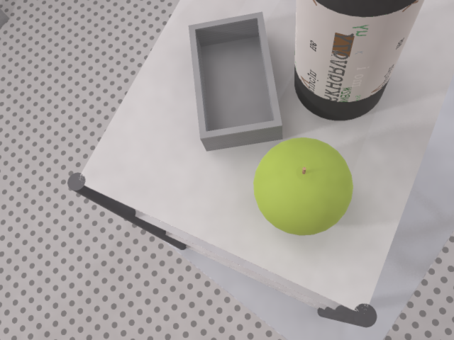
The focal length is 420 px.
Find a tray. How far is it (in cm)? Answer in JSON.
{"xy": [234, 83], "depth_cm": 43.5}
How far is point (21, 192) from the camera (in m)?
1.867
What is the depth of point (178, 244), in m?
0.801
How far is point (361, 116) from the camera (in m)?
0.408
